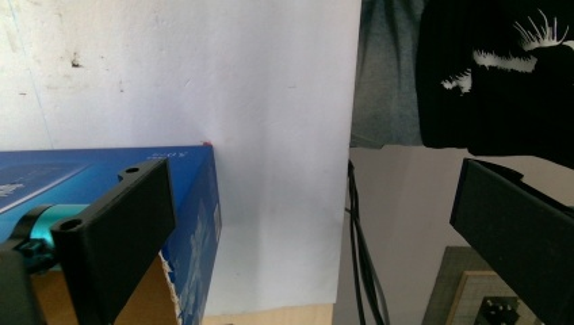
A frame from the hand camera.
Prompt: How far is the box at x=102, y=171 from me, looking through this camera?
[A] 23.2 centimetres [B] 32.8 centimetres
Response: A

Prompt: How far is the spot at pixel x=190, y=109 from where the picture was taken?
[A] 57.2 centimetres [B] 28.7 centimetres [C] 14.3 centimetres [D] 114.4 centimetres
Response: B

Prompt: When you look at this picture and think about how far things are from the camera, which would you say is nearer, the spot at pixel x=402, y=294 or the spot at pixel x=14, y=157?
[A] the spot at pixel x=402, y=294 [B] the spot at pixel x=14, y=157
Response: B

Prompt: What's the z-distance of the spot at pixel x=393, y=72 from the camera?
[A] 39.2 centimetres [B] 78.7 centimetres [C] 158.0 centimetres
Response: A

Prompt: Judging from the image, how far is the spot at pixel x=190, y=109 from the box at x=102, y=171?
[A] 14.4 centimetres [B] 9.6 centimetres
Response: B

Prompt: Please tell me the depth of the spot at pixel x=114, y=60 as seen from the camera.
[A] 26.6 centimetres [B] 17.8 centimetres
Response: A

